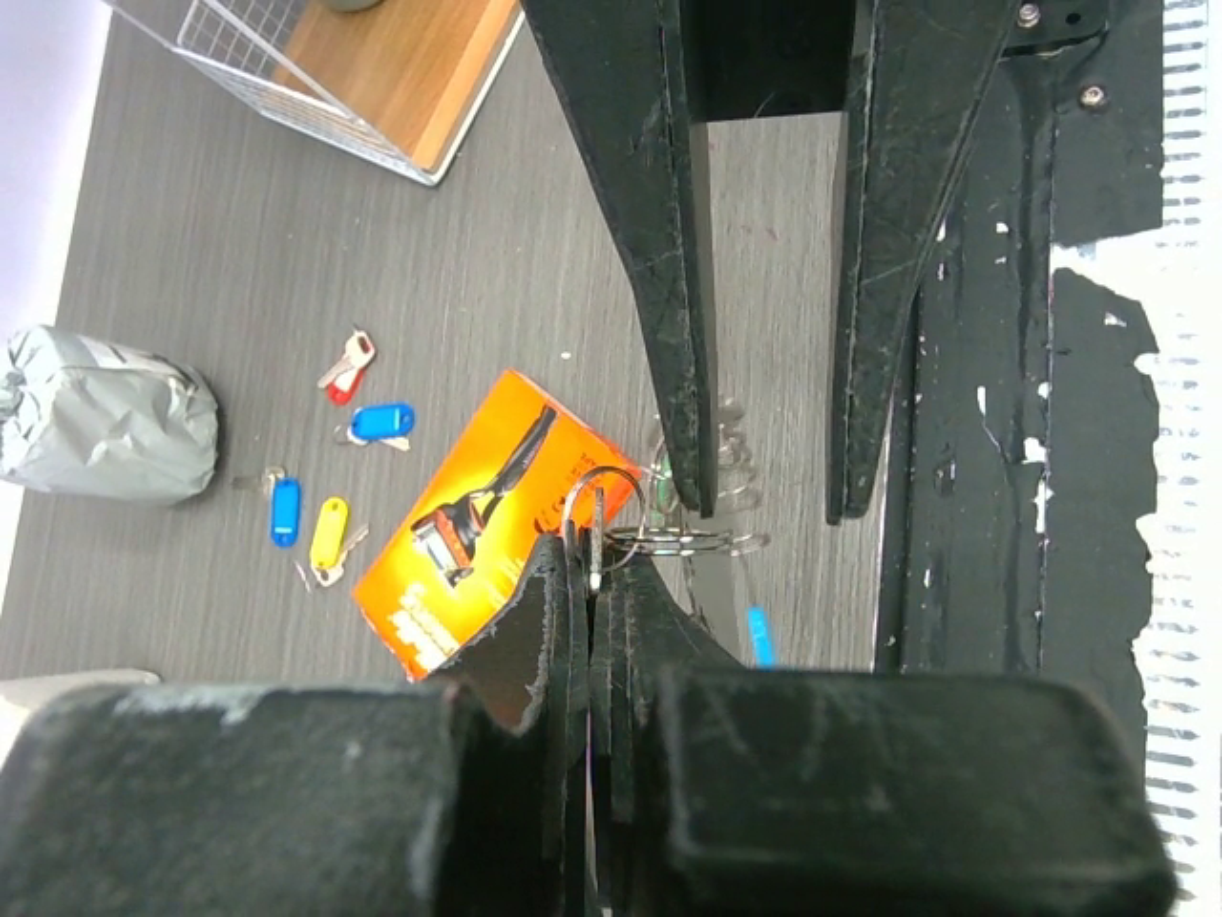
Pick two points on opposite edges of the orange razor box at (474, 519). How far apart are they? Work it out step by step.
True size ≈ 18.2 cm
Edges: (369, 623), (578, 418)
Apparent size = √((578 - 369)² + (623 - 418)²) = 293 px
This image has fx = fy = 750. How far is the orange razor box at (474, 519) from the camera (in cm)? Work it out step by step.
Distance = focal length × true size / apparent size = 750 × 18.2 / 293 = 46.6 cm
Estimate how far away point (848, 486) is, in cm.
11.7
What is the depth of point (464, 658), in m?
0.088
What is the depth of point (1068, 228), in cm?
36.1
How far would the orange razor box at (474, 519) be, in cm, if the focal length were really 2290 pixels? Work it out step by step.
Distance = focal length × true size / apparent size = 2290 × 18.2 / 293 = 142.2 cm
